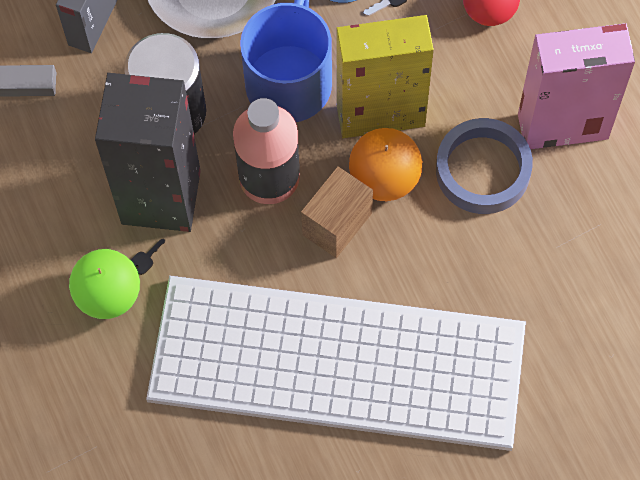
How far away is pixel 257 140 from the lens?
1.630 m

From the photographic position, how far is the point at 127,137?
154.3cm

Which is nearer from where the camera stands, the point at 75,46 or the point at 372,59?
the point at 372,59

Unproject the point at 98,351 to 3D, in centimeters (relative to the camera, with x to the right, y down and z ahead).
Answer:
(-22.0, 11.1, 168.2)

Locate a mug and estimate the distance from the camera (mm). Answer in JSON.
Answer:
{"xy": [288, 56], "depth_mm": 1799}

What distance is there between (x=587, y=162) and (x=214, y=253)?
0.397 meters

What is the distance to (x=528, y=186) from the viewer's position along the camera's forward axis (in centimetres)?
174.4

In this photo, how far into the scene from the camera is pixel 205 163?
1.758 metres

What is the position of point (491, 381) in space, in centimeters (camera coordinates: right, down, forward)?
(16.7, 13.8, 165.2)

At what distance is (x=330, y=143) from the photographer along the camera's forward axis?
1.765 meters

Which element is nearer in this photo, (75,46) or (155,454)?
(155,454)

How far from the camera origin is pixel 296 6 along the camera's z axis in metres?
1.722

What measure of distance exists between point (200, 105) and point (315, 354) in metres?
0.285

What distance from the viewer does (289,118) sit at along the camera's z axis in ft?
5.421

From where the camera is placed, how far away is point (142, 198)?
1660mm

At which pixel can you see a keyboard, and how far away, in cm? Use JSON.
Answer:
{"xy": [338, 362], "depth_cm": 165.8}

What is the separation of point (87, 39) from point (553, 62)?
49.8 cm

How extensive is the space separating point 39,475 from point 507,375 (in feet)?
1.521

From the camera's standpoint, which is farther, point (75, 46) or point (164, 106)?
point (75, 46)
